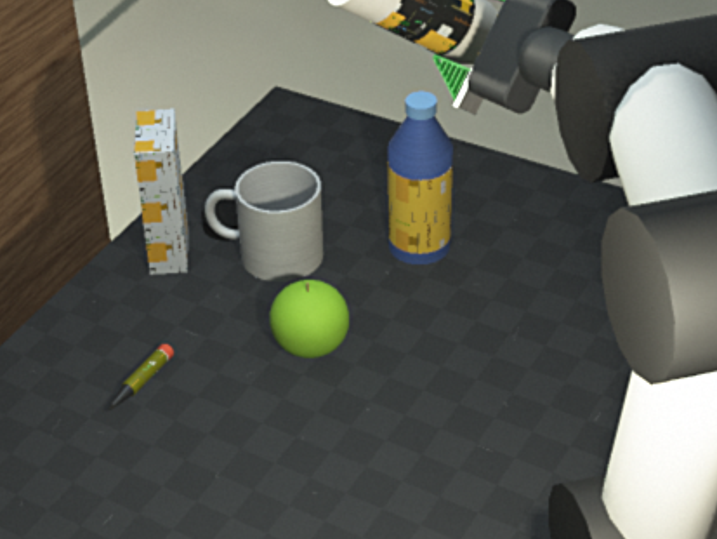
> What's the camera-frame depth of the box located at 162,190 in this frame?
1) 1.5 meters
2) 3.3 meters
1
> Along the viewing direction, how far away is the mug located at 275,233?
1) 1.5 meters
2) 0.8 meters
1
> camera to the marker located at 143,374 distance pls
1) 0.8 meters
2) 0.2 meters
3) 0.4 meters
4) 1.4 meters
4
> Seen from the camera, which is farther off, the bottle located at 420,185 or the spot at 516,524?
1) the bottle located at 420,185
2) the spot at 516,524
1
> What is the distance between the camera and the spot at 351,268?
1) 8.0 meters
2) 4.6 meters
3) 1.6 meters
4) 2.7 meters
3
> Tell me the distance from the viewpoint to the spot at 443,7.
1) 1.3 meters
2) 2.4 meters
1
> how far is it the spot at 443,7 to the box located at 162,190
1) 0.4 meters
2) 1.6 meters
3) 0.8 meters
1
